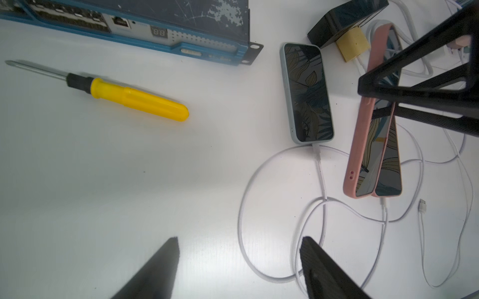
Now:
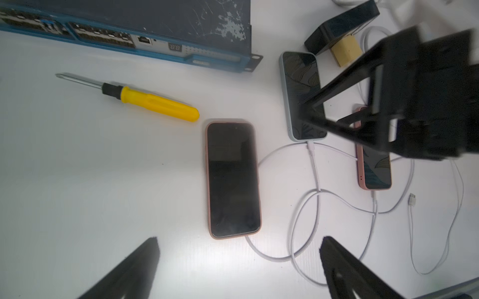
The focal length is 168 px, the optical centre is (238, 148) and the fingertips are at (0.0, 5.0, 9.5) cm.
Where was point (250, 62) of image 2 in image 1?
[248, 53]
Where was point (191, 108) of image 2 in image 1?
[179, 105]
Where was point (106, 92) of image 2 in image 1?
[73, 84]
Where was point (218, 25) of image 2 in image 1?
[210, 7]
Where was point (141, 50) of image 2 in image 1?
[118, 36]
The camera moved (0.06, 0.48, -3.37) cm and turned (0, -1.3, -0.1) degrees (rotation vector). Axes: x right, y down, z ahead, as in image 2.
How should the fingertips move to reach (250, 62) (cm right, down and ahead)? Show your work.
Match in image 1: (248, 53)
Lens distortion: small
Corrected for the turn = (248, 53) rotated by (0, 1.3, 0.1) degrees = (252, 53)
Disparity in y = 53 − 62 = -9 px, too small to triangulate
Estimated depth ≈ 25.2 cm
Right of the camera ≈ 1.8 cm
Down from the camera ≈ -12.1 cm
From the fingertips = (right, down, depth) − fingertips = (1.8, -12.1, 25.2) − (0.0, 5.0, 9.5) = (1.8, -17.1, 15.7) cm
If I closed now, would that point be between the fingertips? no
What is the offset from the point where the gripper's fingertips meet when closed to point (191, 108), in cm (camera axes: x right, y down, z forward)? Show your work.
Match in image 1: (179, 105)
Lens distortion: small
Corrected for the turn = (179, 105) rotated by (0, 1.3, 0.1) degrees = (183, 105)
Disparity in x = 183 − 191 = -8 px, too small to triangulate
Estimated depth ≈ 22.6 cm
Right of the camera ≈ -6.4 cm
Down from the camera ≈ -5.1 cm
From the fingertips = (right, down, depth) − fingertips = (-6.4, -5.1, 22.6) − (0.0, 5.0, 9.5) = (-6.4, -10.1, 13.1) cm
If I closed now, would that point be between the fingertips? no
